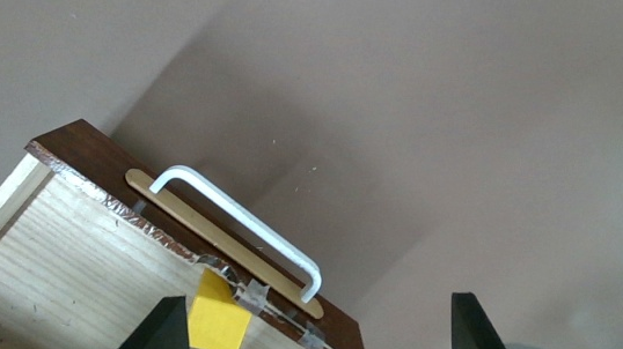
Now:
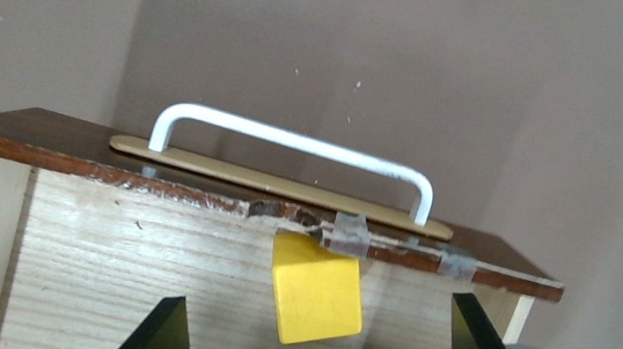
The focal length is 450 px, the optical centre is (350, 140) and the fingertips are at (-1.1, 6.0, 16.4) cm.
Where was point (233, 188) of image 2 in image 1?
[193, 239]
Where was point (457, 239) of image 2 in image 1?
[325, 319]
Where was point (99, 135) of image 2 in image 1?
[120, 164]
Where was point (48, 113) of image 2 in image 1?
[88, 129]
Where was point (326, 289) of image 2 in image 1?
[224, 321]
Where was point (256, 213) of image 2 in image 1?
[200, 261]
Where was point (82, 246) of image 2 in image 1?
[71, 222]
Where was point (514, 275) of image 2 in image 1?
out of view
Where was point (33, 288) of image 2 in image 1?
[23, 235]
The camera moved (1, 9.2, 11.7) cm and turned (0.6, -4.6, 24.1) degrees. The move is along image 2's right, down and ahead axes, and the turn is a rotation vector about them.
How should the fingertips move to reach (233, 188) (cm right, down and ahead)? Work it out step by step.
Match in image 1: (193, 239)
Lens distortion: small
Without the rotation = (193, 239) rotated by (-0.6, 4.6, -24.1) degrees = (285, 289)
Parallax in y = 289 − 188 = 101 px
Pixels from centre = 289 − 140 = 149 px
Depth = (focal length × move down − pixels from centre × move ahead) / parallax = (450 × 9.2 − 149 × 11.7) / 101 = (4140 − 1743.3) / 101 = 2396.7 / 101 = 23.7 cm
Right of the camera = (x − centre x) × depth / focal length = (233 − 350) × 23.7 / 450 = -6.2 cm
Down from the camera = (y − centre y) × depth / focal length = (188 − 140) × 23.7 / 450 = 2.5 cm
Offset = (right, down, depth) − fingertips = (-6.2, 2.5, 23.7) − (-1.1, 6.0, 16.4) = (-5.1, -3.5, 7.3) cm
Is that point where the fingertips would close? no
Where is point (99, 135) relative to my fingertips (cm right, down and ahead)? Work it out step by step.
Match in image 1: (120, 164)
Lens distortion: small
Without the rotation = (120, 164) rotated by (-0.6, 4.6, -24.1) degrees = (192, 249)
Parallax in y = 249 − 135 = 114 px
Pixels from centre = 249 − 140 = 109 px
Depth = (focal length × move down − pixels from centre × move ahead) / parallax = (450 × 9.2 − 109 × 11.7) / 114 = (4140 − 1275.3) / 114 = 2864.7 / 114 = 25.1 cm
Right of the camera ≈ -14.2 cm
Down from the camera ≈ -0.3 cm
Offset = (right, down, depth) − fingertips = (-14.2, -0.3, 25.1) − (-1.1, 6.0, 16.4) = (-13.1, -6.3, 8.7) cm
Is that point where the fingertips would close? no
